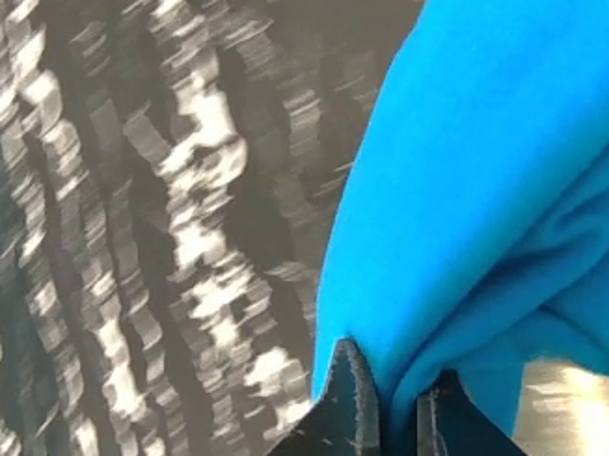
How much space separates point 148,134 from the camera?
1.442 feet

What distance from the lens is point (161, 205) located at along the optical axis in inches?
17.15

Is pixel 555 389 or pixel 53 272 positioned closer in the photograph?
pixel 555 389

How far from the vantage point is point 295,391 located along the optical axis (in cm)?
37.5

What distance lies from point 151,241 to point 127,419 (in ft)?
0.384

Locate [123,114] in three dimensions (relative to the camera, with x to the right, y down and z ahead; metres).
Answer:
(-0.105, -0.066, 0.452)

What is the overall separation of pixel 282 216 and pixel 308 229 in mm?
18

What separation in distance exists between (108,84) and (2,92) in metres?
0.119

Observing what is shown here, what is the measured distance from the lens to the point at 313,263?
0.362 meters

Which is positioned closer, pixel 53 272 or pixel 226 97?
pixel 226 97

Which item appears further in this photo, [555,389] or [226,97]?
[226,97]

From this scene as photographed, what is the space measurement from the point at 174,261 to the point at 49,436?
0.189 metres

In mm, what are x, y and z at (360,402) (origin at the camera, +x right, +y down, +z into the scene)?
(8, 26, 107)

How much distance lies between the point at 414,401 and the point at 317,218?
0.245 meters

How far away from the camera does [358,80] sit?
0.340m

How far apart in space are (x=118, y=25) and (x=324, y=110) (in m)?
0.166

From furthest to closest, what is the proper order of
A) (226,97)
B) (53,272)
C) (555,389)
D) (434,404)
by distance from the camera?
(53,272)
(226,97)
(555,389)
(434,404)

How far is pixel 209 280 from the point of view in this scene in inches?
16.22

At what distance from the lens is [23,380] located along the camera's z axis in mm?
544

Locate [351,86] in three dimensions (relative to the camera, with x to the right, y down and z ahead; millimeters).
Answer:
(22, -65, 342)

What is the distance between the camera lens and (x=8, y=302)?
551 mm

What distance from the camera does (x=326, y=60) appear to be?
35.2 centimetres

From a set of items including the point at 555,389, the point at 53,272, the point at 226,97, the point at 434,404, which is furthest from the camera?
the point at 53,272
